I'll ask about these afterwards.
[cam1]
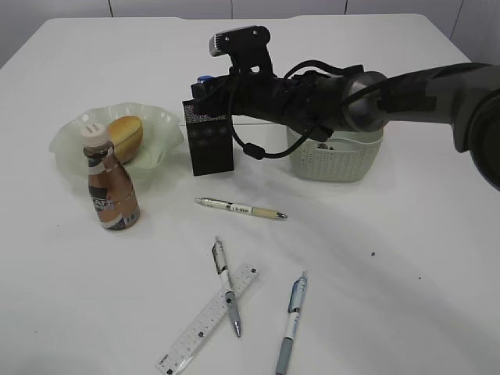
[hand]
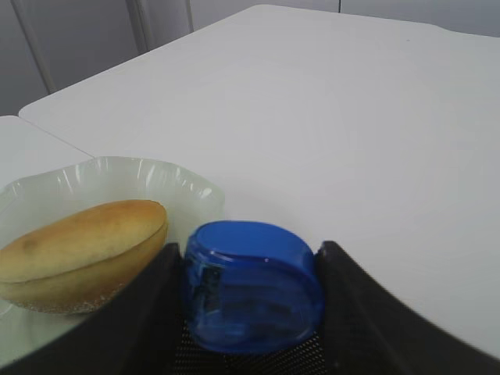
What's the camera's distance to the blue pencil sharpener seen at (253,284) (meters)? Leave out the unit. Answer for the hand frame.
0.101

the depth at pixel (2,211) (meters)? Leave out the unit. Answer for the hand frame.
0.310

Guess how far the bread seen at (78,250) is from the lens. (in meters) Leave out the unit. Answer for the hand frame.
0.252

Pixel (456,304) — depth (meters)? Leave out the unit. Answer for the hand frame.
0.264

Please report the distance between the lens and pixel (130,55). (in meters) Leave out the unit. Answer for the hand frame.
1.275

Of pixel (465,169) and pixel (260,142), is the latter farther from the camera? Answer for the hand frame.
Yep.

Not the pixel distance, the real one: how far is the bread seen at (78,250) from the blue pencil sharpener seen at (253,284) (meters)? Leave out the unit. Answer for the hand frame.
0.191

